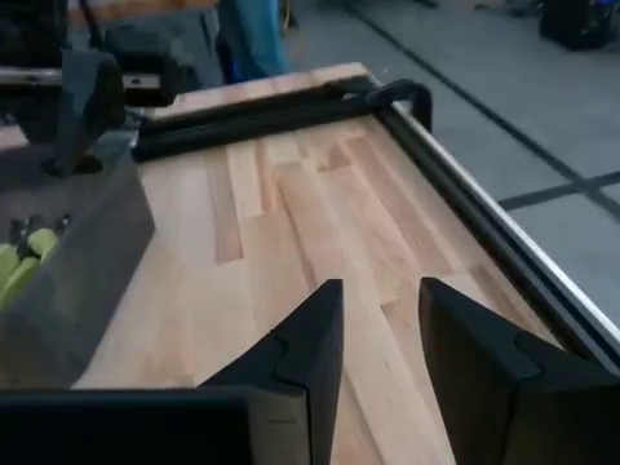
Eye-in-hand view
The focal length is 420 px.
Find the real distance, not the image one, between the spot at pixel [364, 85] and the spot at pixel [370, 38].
3.231m or so.
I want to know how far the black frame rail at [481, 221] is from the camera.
Close to 0.332m.
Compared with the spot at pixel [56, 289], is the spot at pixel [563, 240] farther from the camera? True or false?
true
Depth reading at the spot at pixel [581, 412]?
Close to 0.041m.
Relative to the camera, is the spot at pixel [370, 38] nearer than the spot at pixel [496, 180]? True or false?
false
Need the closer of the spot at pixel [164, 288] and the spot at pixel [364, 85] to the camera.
The spot at pixel [164, 288] is closer.
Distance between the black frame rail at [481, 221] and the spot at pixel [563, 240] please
The distance is about 1.359m.
